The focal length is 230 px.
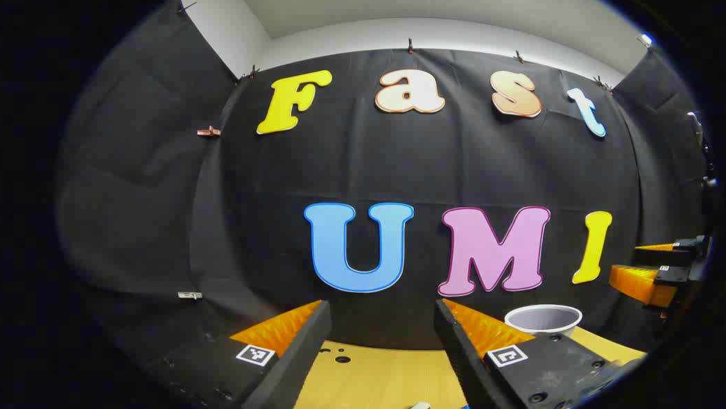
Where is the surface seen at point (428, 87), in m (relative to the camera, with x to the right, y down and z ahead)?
(0.216, -0.452, 0.630)

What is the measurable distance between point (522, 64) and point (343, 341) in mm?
1409

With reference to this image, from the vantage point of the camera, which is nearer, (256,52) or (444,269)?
(444,269)

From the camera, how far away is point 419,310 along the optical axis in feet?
1.885

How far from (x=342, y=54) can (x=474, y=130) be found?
670mm

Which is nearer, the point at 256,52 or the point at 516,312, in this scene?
the point at 516,312

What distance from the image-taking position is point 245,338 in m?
0.074

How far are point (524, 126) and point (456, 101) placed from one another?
242 mm

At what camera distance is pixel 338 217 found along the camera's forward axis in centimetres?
61.2

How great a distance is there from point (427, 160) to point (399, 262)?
1.084ft

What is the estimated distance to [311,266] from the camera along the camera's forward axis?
63.3 cm

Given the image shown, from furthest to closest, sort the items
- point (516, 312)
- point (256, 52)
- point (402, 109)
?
point (256, 52) > point (402, 109) > point (516, 312)

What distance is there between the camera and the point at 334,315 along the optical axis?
0.627 metres

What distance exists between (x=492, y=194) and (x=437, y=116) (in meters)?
0.313

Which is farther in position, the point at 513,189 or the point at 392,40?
the point at 392,40

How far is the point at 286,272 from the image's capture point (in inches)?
25.61

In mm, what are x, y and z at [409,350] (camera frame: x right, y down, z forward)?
(150, 581, 608)

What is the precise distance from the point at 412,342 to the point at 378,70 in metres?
1.102

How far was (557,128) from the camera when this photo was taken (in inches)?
19.16

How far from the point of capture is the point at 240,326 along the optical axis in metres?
0.601

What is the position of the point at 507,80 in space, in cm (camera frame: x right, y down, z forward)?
(51.0, -50.8, 55.1)

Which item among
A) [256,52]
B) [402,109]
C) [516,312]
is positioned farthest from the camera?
[256,52]

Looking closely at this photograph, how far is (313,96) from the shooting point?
721mm
